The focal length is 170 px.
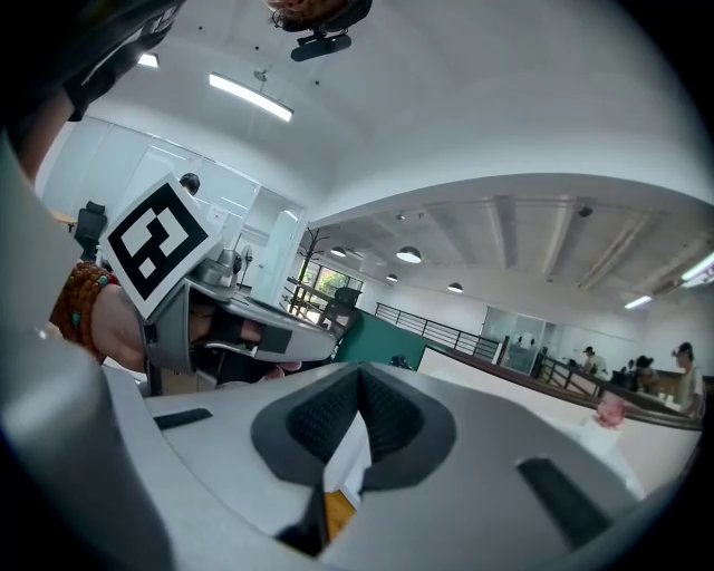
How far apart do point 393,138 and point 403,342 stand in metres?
2.451

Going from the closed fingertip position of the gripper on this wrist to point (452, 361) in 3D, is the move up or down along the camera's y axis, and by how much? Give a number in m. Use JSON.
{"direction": "down", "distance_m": 0.333}

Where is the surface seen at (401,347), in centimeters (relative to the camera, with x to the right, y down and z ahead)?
(26.3, 39.4, 98.7)

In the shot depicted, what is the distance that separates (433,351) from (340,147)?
3.312 metres

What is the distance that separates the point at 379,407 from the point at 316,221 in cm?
316.7

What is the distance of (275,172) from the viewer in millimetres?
2506

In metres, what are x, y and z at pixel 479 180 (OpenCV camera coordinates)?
(0.828, -0.710, 0.905)

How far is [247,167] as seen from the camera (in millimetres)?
2250

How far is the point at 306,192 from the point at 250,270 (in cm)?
247.5

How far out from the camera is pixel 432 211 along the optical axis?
10.862 ft

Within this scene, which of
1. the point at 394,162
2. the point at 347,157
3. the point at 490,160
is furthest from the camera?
the point at 347,157

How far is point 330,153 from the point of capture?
8.769 ft

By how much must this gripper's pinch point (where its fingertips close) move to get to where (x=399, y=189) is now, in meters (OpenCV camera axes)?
(0.403, -0.952, 1.354)

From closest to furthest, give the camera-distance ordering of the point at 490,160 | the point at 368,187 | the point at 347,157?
1. the point at 490,160
2. the point at 368,187
3. the point at 347,157

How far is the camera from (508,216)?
246.1 cm

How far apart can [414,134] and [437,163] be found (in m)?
0.785

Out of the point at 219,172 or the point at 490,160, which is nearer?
the point at 490,160

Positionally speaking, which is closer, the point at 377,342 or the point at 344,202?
the point at 377,342

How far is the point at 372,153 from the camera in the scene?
2.115m

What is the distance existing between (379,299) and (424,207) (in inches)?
127.31

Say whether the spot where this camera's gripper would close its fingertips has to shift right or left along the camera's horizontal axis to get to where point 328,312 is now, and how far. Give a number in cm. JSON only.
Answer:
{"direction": "left", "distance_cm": 26.6}

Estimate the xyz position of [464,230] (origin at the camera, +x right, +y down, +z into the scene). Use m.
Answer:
(2.466, -1.236, 3.450)

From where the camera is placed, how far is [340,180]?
264.3 cm

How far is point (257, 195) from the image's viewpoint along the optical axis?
2549mm

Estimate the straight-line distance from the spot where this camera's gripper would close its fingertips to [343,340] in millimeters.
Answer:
1307

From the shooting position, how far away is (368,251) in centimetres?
522.7

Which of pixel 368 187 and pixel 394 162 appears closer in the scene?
pixel 394 162
